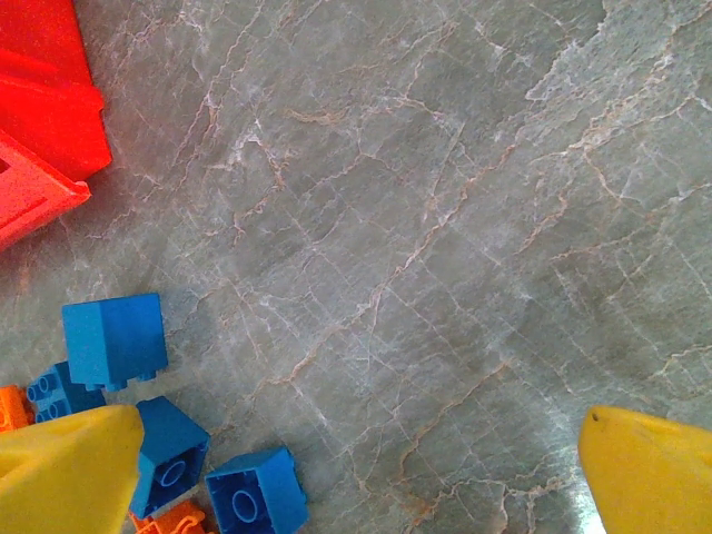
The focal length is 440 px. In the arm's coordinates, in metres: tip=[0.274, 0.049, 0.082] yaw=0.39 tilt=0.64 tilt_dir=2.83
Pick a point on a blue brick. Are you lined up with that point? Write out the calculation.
Blue brick: pixel (258, 497)
Going straight down, the gripper lands at: (458, 354)
Error right in the picture ≈ -0.073 m
Error up in the picture ≈ -0.063 m
Picture right, in the arm's axes = (cos(yaw), sin(yaw)) = (cos(0.39), sin(0.39)) = (0.925, 0.380)
Picture up, in the arm's axes = (-sin(yaw), cos(yaw)) = (-0.380, 0.925)
Move = error right · picture right + error up · picture up = -0.073 · (0.925, 0.380) + (-0.063) · (-0.380, 0.925) = (-0.044, -0.086) m
Goal = tip + move = (0.274, 0.049) + (-0.044, -0.086) = (0.230, -0.037) m
Length of the move = √((-0.044)² + (-0.086)²) = 0.097 m
Lined up (within 0.02 m)? 0.097 ≥ 0.02, so no
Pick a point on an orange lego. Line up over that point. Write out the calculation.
Orange lego: pixel (18, 403)
Going straight down, the gripper lands at: (458, 354)
Error right in the picture ≈ -0.291 m
Error up in the picture ≈ -0.068 m
Picture right, in the arm's axes = (cos(yaw), sin(yaw)) = (cos(0.39), sin(0.39)) = (0.925, 0.380)
Picture up, in the arm's axes = (-sin(yaw), cos(yaw)) = (-0.380, 0.925)
Move = error right · picture right + error up · picture up = -0.291 · (0.925, 0.380) + (-0.068) · (-0.380, 0.925) = (-0.243, -0.173) m
Goal = tip + move = (0.274, 0.049) + (-0.243, -0.173) = (0.031, -0.124) m
Length of the move = √((-0.243)² + (-0.173)²) = 0.298 m
Lined up before moving (within 0.02 m)? 0.298 ≥ 0.02, so no
